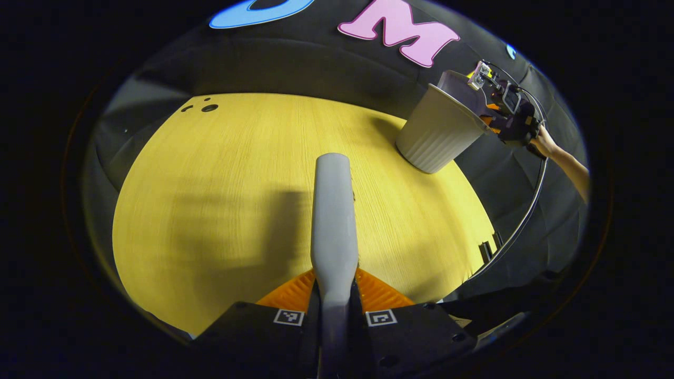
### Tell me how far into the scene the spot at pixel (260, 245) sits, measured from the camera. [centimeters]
Approximately 20.0 cm.

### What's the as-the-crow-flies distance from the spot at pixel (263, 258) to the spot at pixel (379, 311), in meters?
Approximately 0.173 m.

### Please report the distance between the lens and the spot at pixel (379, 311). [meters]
Approximately 0.068 m.

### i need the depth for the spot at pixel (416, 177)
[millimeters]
Approximately 411 mm.

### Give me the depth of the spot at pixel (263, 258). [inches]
Approximately 7.5 in.

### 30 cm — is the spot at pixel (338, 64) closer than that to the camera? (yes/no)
No.

